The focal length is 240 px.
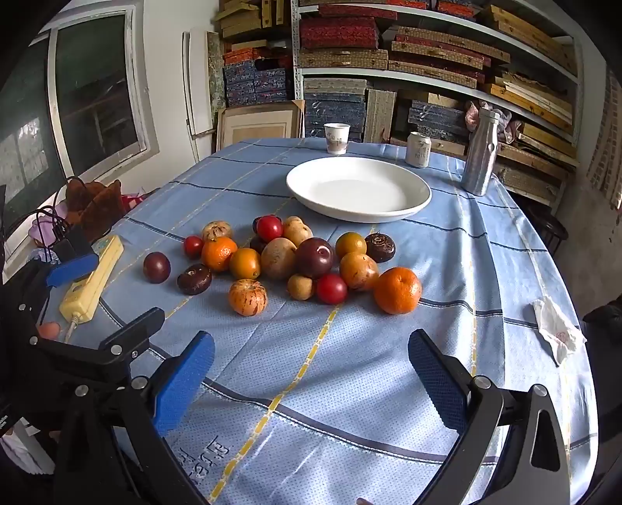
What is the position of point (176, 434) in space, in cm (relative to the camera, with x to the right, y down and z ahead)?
(-10.0, 12.5, 12.2)

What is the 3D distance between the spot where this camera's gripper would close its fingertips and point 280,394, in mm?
65

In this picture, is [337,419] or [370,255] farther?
[370,255]

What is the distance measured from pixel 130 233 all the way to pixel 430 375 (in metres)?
0.496

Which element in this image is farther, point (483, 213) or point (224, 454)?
point (483, 213)

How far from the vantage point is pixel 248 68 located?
4.071ft

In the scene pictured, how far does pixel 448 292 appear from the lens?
246 millimetres

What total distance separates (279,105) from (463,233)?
1457 mm

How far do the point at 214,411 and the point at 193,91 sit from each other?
179.9 cm

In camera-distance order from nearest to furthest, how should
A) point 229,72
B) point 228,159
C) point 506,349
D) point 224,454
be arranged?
point 224,454
point 506,349
point 228,159
point 229,72

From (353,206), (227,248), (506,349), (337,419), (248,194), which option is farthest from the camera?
(248,194)

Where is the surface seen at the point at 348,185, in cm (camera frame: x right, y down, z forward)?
(7.0, -15.4, 44.6)

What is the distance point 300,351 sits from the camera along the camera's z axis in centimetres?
19.5

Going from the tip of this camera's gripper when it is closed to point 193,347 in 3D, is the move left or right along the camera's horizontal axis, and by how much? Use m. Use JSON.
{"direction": "left", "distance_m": 0.052}

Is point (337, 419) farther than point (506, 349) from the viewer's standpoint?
No

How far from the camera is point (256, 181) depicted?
48.7 cm

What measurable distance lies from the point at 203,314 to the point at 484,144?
60.7 centimetres

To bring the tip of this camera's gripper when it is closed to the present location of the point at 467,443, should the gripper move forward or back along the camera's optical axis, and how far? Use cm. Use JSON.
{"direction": "back", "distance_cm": 9.0}

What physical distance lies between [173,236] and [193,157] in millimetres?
1433

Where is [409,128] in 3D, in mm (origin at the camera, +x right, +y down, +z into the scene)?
(591, -837, 1216)

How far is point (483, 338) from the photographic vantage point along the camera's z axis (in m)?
0.195

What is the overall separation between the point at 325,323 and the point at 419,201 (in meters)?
0.278

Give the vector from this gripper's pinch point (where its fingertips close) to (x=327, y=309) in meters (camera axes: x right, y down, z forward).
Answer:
(0.014, 0.007, 0.104)

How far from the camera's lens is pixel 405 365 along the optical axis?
0.602ft

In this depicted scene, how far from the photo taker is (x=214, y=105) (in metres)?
1.376

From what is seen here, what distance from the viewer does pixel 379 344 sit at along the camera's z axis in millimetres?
205

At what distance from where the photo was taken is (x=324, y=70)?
3.583ft
